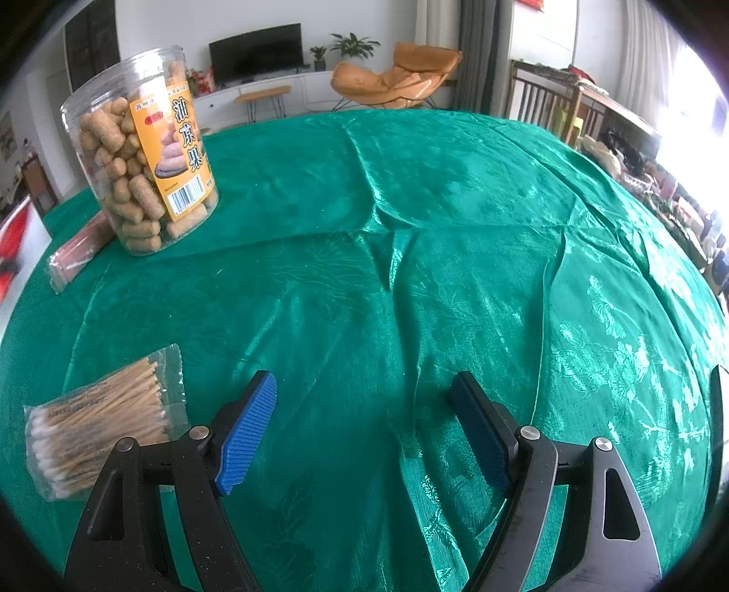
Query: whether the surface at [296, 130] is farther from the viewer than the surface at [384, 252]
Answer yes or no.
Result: yes
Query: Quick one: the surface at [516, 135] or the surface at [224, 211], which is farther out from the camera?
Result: surface at [516, 135]
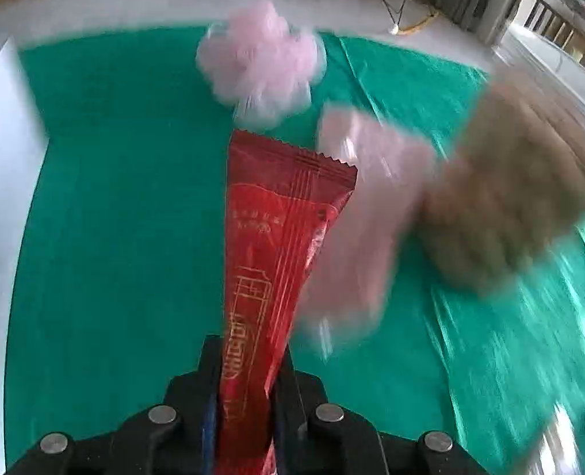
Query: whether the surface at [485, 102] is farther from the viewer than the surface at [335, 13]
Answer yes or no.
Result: no
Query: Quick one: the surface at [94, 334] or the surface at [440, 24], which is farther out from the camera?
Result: surface at [440, 24]
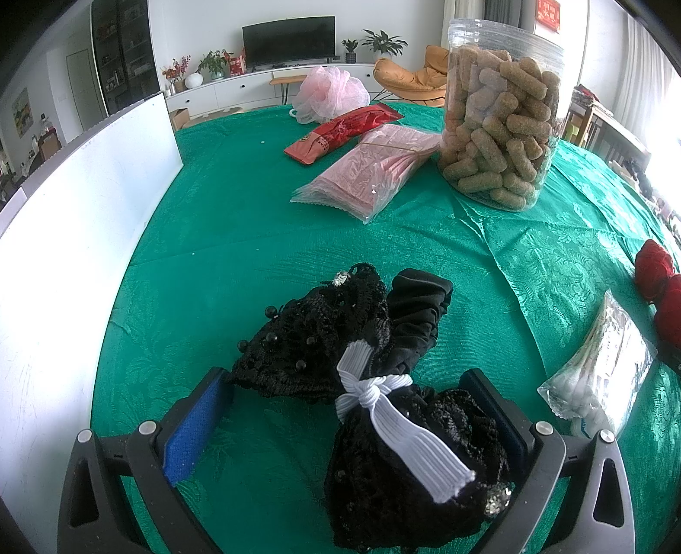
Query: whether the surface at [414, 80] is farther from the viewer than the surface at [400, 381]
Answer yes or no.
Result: yes
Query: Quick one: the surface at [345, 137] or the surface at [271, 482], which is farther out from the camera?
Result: surface at [345, 137]
